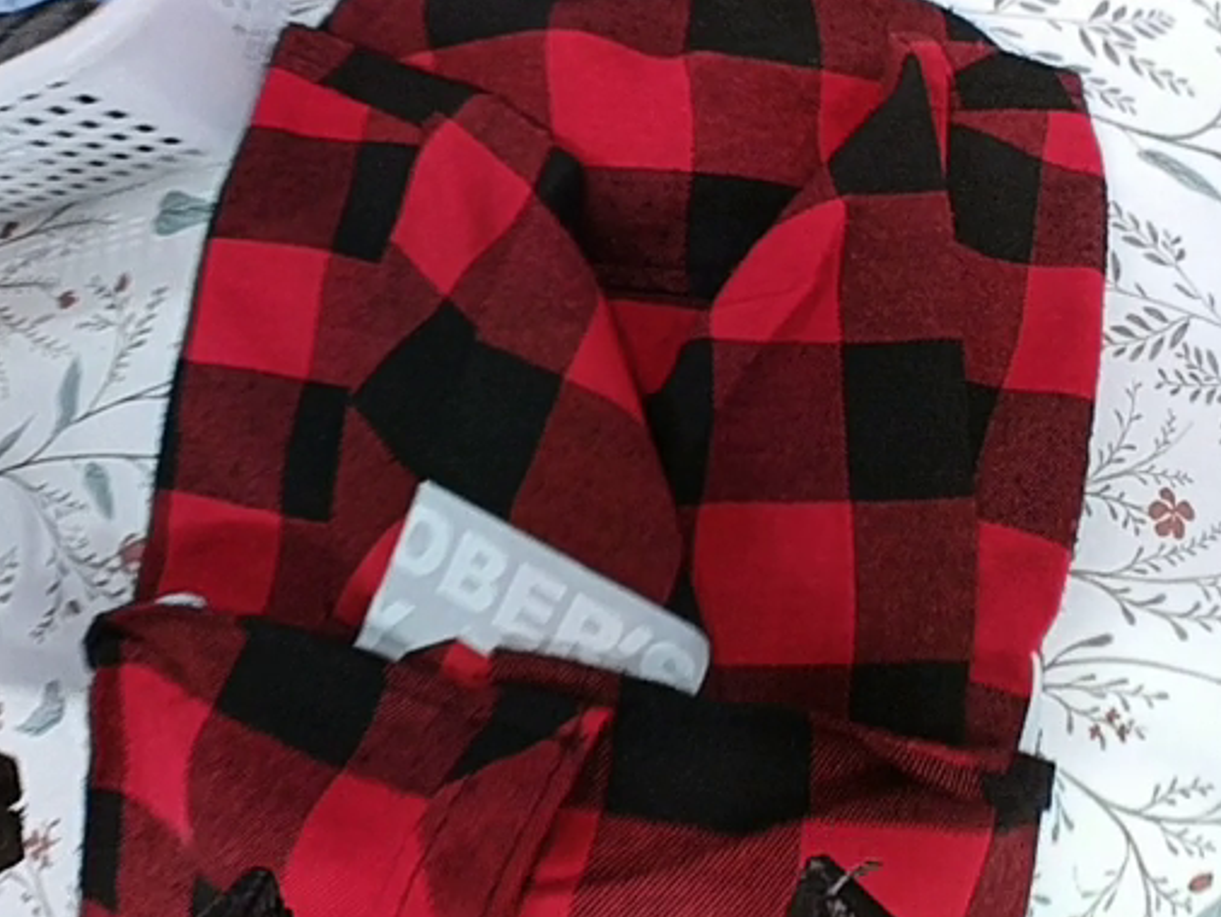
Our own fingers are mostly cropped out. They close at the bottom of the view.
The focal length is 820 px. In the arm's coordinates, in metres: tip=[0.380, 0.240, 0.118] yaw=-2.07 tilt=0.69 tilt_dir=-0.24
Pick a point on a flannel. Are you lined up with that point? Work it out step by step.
Flannel: pixel (643, 230)
Where the gripper would land if lowered vertically: (604, 819)
Offset right in the image ≈ 0.013 m
Offset up in the image ≈ 0.139 m
Image right, in the arm's axes = (cos(yaw), sin(yaw)) = (cos(-2.07), sin(-2.07)) = (-0.479, -0.878)
Image up, in the arm's axes = (-sin(yaw), cos(yaw)) = (0.878, -0.479)
Move = offset right × image right + offset up × image up = 0.013 × (-0.479, -0.878) + 0.139 × (0.878, -0.479) = (0.116, -0.078) m
Target = tip + move = (0.380, 0.240) + (0.116, -0.078) = (0.496, 0.162) m
Distance to move = √(0.116² + (-0.078)²) = 0.140 m
Lined up (within 0.02 m)? 0.140 ≥ 0.02, so no
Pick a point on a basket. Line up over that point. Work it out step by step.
Basket: pixel (143, 92)
Where the gripper would land if lowered vertically: (604, 819)
Offset right in the image ≈ -0.113 m
Offset up in the image ≈ 0.180 m
Image right, in the arm's axes = (cos(yaw), sin(yaw)) = (cos(-2.07), sin(-2.07)) = (-0.479, -0.878)
Image up, in the arm's axes = (-sin(yaw), cos(yaw)) = (0.878, -0.479)
Move = offset right × image right + offset up × image up = -0.113 × (-0.479, -0.878) + 0.180 × (0.878, -0.479) = (0.212, 0.013) m
Target = tip + move = (0.380, 0.240) + (0.212, 0.013) = (0.592, 0.253) m
Distance to move = √(0.212² + 0.013²) = 0.212 m
Lined up to begin with (within 0.02 m)? 0.212 ≥ 0.02, so no
